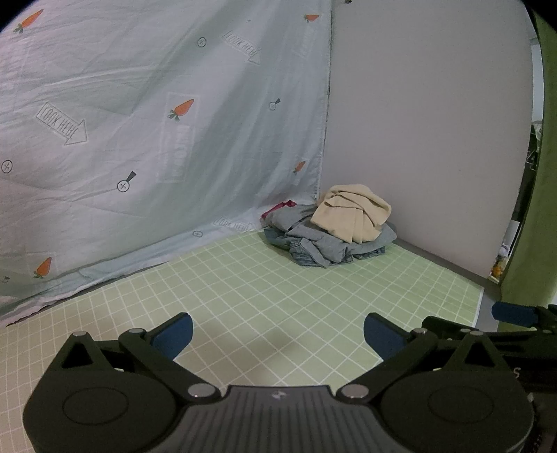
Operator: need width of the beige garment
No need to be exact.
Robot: ~19 cm.
